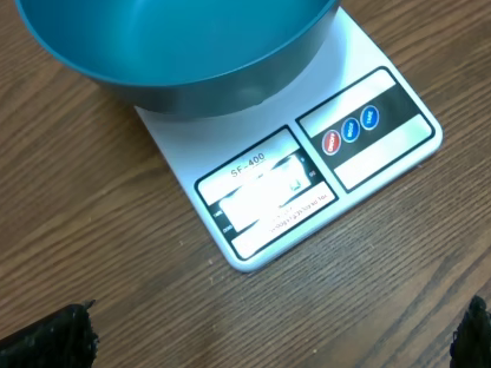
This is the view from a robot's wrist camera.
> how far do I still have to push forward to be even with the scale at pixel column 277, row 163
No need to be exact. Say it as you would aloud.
One hundred forty-four millimetres
